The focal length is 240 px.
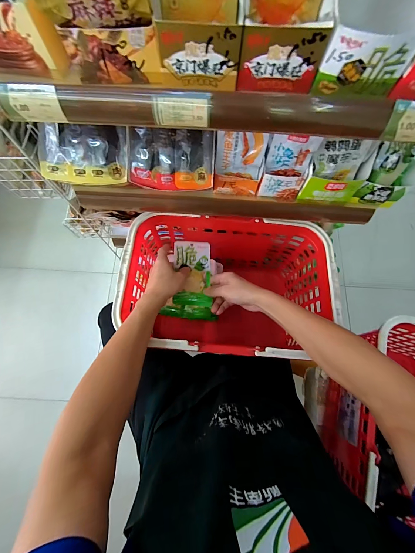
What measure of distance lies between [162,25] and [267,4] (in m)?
0.117

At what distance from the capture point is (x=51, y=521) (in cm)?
21.3

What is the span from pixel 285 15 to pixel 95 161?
0.310 m

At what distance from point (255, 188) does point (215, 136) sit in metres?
0.116

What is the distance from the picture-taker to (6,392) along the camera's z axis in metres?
1.187

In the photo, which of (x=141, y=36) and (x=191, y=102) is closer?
(x=141, y=36)

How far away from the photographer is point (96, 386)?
321 millimetres

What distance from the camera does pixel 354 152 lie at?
1.290 ft

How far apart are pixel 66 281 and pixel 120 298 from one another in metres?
1.099

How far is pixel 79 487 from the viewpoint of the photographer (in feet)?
0.792

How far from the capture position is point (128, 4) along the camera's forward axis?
206mm

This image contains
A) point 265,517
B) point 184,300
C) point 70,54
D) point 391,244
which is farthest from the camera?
point 391,244

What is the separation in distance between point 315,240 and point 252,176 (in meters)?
0.219

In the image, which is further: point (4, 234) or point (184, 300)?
point (4, 234)

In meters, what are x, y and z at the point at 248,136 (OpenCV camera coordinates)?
(0.064, -0.217, 0.376)

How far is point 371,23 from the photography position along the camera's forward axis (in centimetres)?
30.8

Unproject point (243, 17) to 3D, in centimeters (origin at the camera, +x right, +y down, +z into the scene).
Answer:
(3.3, -23.9, 22.4)

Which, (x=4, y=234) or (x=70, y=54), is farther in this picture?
(x=4, y=234)

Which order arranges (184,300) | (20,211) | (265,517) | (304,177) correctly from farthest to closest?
(20,211) > (184,300) > (304,177) > (265,517)

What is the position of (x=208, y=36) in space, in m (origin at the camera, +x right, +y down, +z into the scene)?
(0.001, -0.230, 0.231)

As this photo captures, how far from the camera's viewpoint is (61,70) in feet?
0.895

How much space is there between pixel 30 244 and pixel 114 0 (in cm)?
143.2

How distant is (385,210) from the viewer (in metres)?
1.534
